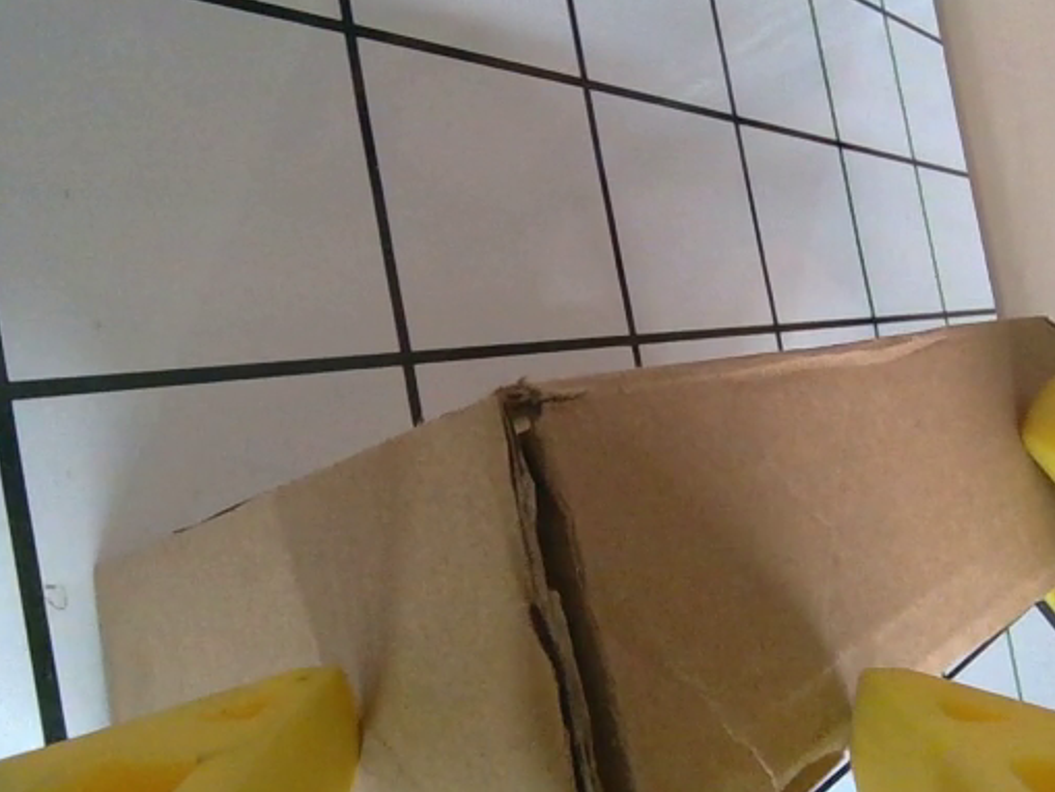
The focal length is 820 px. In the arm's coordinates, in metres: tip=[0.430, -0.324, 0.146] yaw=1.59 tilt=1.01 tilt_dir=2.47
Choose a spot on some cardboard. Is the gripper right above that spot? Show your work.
Cardboard: pixel (602, 600)
Spot straight below the gripper: (599, 705)
Gap right in the image ≈ -0.012 m
Gap up in the image ≈ 0.011 m
Image right, in the arm's axes = (cos(yaw), sin(yaw)) = (cos(1.59), sin(1.59)) = (-0.019, 1.000)
Image up, in the arm's axes = (-sin(yaw), cos(yaw)) = (-1.000, -0.019)
Move = gap right * image right + gap up * image up = -0.012 * (-0.019, 1.000) + 0.011 * (-1.000, -0.019) = (-0.011, -0.012) m
Goal = tip + move = (0.430, -0.324) + (-0.011, -0.012) = (0.419, -0.336) m
Length of the move = sqrt((-0.011)^2 + (-0.012)^2) = 0.016 m
Lined up (within 0.02 m)? 0.016 < 0.02, so yes
